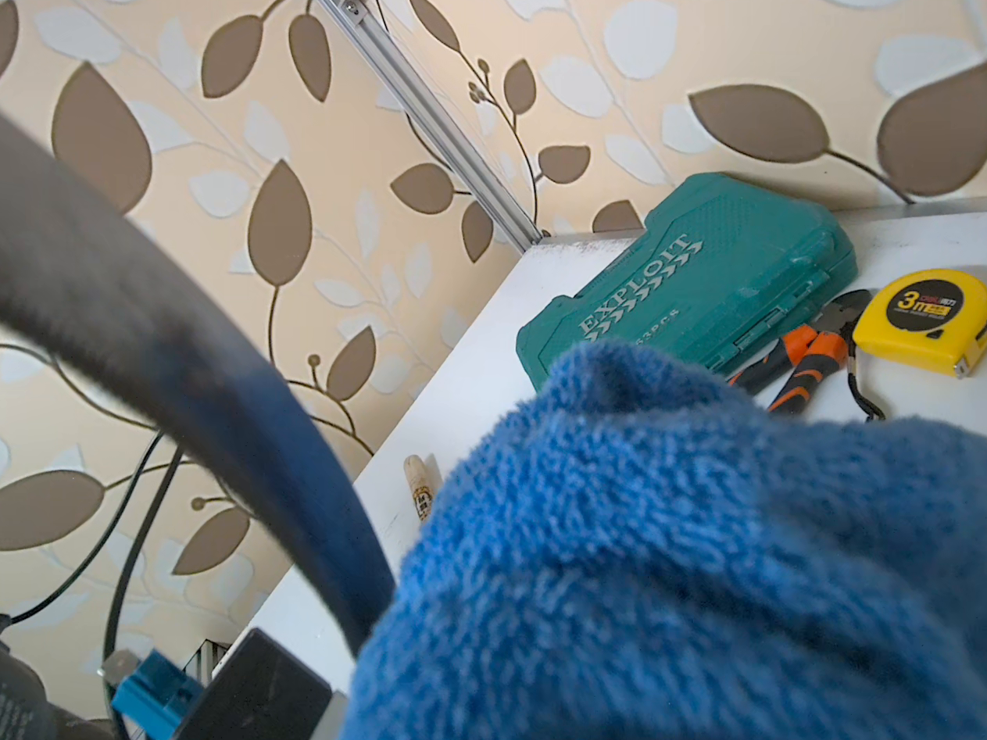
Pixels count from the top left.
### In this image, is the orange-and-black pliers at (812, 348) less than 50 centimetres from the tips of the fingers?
Yes.

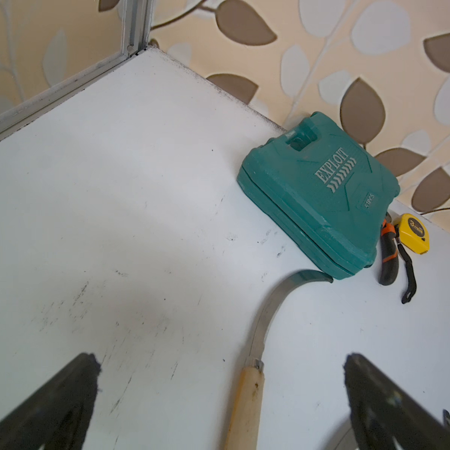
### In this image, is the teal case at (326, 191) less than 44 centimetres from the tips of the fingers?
Yes.

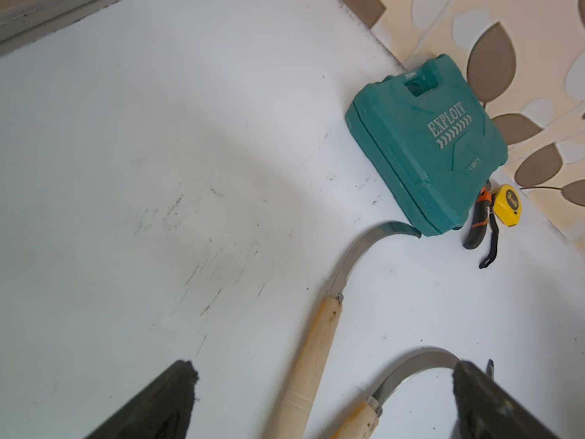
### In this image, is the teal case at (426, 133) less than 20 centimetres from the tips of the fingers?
No.

